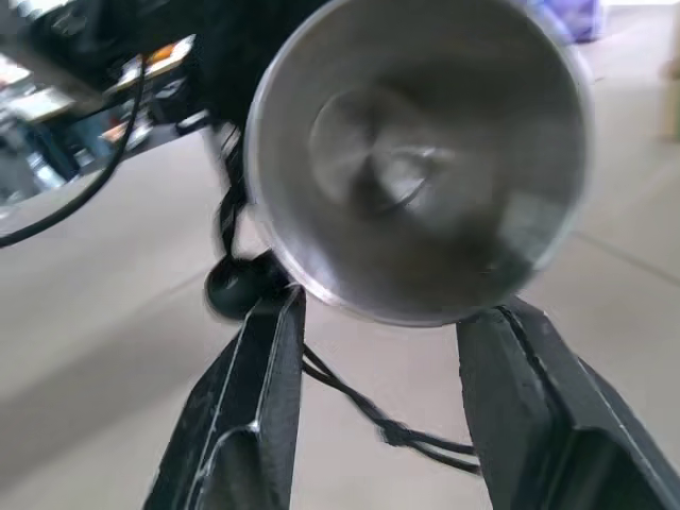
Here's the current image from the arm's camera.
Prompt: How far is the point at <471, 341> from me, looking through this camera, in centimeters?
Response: 7.8 centimeters

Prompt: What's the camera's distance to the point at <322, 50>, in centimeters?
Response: 7.1 centimeters

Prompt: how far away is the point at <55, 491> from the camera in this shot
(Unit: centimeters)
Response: 16.3 centimeters

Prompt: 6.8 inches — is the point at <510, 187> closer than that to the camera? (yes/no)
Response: yes

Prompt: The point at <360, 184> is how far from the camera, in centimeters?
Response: 10.4 centimeters

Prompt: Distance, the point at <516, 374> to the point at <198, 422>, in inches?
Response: 1.9 inches

